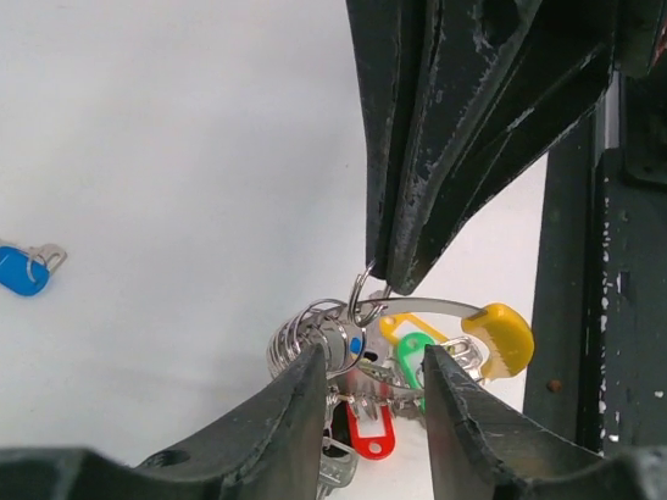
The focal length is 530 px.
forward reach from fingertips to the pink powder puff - Not in frame
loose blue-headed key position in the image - (18,270)
